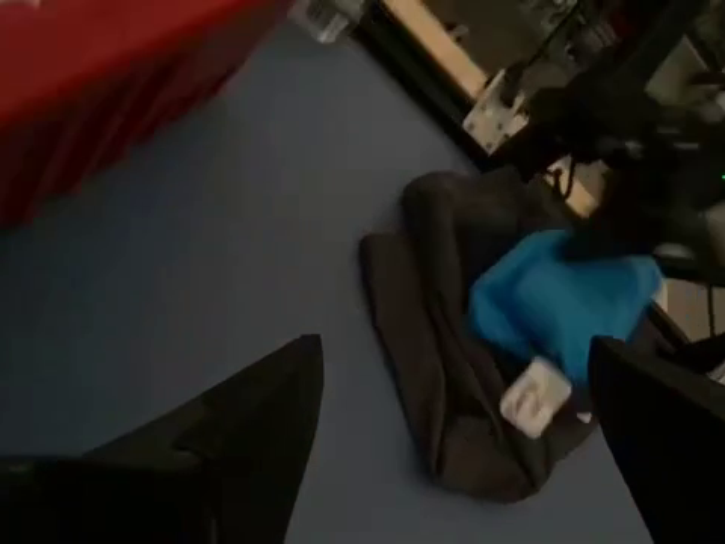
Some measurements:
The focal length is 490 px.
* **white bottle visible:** NO
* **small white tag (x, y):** (535, 396)
